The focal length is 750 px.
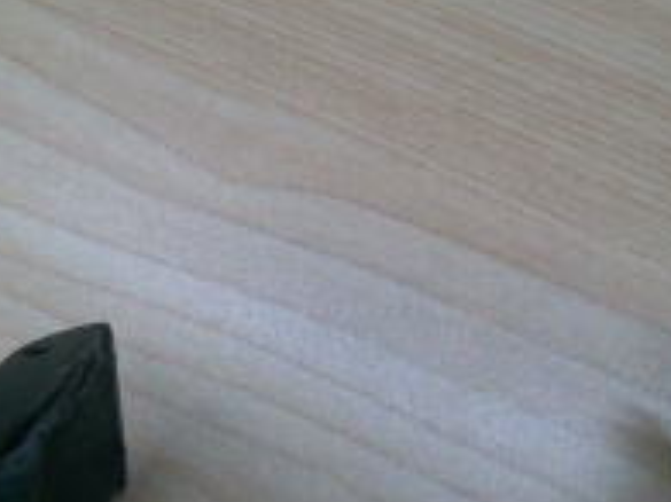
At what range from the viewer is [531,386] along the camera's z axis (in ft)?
0.359

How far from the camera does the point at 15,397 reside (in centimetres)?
6.7

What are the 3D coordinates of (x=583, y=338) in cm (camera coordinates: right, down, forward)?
(3.8, 1.4, 11.4)

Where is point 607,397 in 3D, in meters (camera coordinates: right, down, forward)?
(0.040, 0.022, 0.108)

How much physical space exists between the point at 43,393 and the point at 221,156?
7.2cm

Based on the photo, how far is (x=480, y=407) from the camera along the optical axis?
0.108 m

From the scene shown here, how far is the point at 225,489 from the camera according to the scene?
0.101 meters

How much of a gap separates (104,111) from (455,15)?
0.071 metres

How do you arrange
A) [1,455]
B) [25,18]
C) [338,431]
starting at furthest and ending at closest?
[25,18] → [338,431] → [1,455]

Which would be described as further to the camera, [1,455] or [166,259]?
[166,259]

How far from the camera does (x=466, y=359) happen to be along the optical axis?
11.2cm

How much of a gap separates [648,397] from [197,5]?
0.112 metres

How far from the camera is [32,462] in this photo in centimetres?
6.0

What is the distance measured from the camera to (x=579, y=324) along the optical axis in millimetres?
115

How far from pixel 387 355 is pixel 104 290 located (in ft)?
0.150

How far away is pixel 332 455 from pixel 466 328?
0.029 m

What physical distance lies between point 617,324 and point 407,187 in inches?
1.62

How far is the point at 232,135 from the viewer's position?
13.6cm

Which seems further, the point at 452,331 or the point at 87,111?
the point at 87,111

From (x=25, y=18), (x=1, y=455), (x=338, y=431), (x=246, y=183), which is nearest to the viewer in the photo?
(x=1, y=455)

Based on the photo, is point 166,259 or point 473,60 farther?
point 473,60

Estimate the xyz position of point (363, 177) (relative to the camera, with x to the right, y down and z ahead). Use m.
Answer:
(0.005, -0.013, 0.131)

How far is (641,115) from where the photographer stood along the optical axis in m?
0.139
